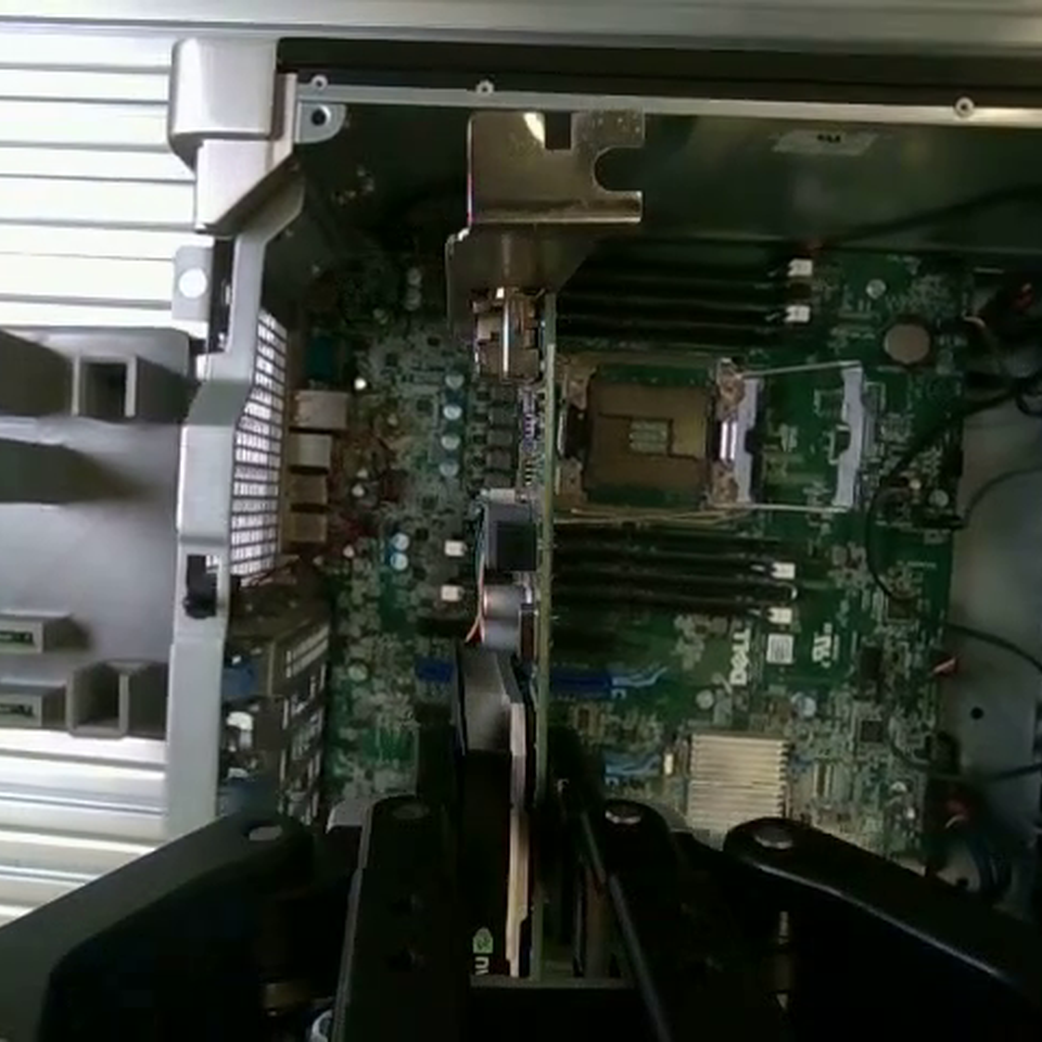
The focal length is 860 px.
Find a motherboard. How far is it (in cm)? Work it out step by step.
Pixel: (739, 671)
Endpoints: (325, 528), (949, 556)
Apparent size = √((949 - 325)² + (556 - 528)²) = 625 px
Actual size ≈ 28.8 cm
Distance from the camera = focal length × actual size / apparent size = 860 × 28.8 / 625 = 39.6 cm
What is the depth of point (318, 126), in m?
0.26
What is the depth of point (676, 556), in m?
0.39
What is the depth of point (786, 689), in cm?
39.4
